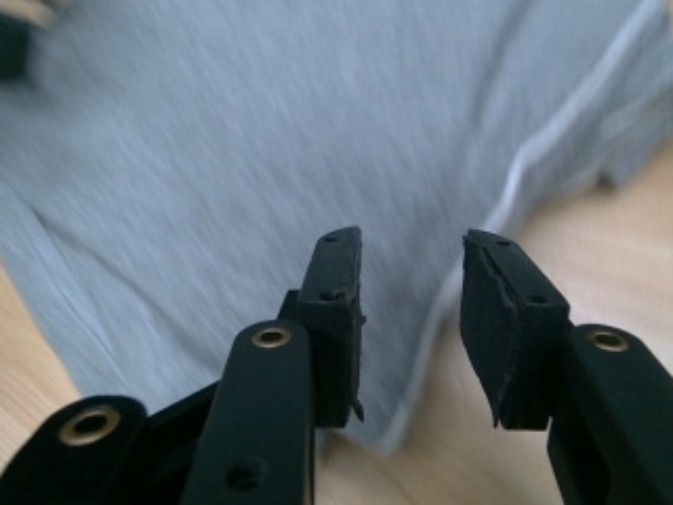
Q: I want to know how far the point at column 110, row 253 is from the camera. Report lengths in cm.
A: 16.4 cm
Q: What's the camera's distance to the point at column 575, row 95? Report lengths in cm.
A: 13.3 cm
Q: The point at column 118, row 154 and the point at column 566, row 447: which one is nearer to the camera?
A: the point at column 566, row 447
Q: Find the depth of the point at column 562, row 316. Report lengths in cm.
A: 7.0 cm
